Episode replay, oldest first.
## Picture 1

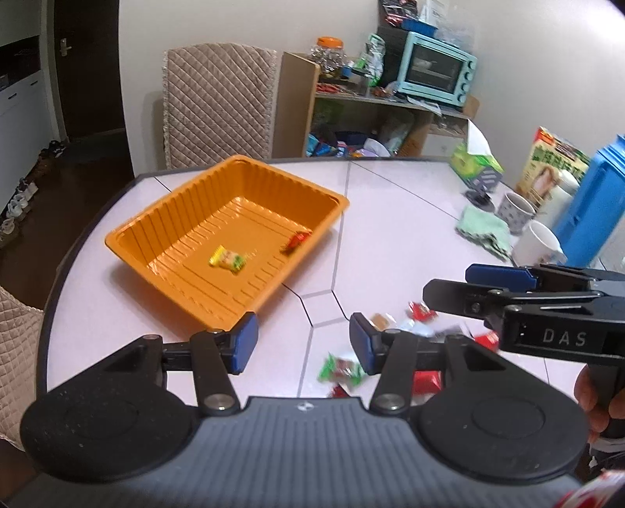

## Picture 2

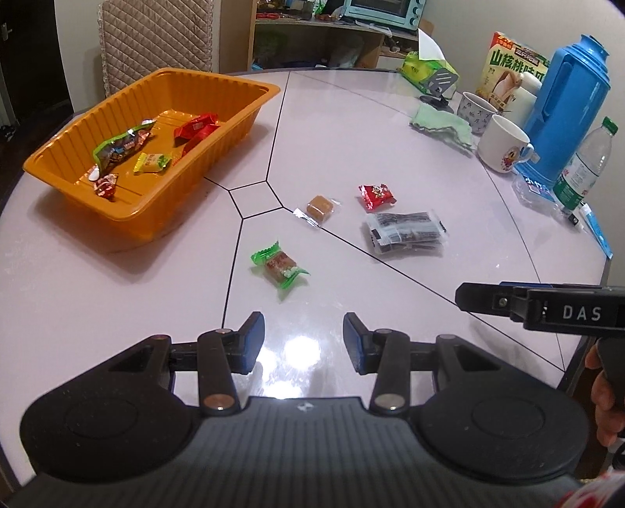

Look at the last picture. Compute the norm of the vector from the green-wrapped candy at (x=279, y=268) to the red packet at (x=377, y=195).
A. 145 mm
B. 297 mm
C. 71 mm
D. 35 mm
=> A
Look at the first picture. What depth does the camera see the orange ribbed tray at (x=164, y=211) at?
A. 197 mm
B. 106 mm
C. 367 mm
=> C
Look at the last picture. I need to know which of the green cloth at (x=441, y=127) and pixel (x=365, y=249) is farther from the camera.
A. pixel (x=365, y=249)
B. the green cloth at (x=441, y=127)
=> B
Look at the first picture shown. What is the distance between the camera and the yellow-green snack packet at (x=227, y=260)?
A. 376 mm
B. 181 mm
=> A
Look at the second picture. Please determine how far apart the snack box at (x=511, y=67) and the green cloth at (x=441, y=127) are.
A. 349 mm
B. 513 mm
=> A
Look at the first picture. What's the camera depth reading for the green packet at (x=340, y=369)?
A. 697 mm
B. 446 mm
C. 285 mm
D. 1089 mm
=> C
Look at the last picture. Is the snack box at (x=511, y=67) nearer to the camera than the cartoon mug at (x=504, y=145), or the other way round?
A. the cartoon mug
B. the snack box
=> A
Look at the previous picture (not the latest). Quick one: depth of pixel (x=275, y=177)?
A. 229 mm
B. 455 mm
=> B
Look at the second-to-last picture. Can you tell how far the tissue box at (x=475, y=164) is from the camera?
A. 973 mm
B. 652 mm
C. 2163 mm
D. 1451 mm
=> B
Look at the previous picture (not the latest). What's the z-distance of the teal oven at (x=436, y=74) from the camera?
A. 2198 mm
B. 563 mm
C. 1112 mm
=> C
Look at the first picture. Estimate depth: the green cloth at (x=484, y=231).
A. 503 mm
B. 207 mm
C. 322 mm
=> A
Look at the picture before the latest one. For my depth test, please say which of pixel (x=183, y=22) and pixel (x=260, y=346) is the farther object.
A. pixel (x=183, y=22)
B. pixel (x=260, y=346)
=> A
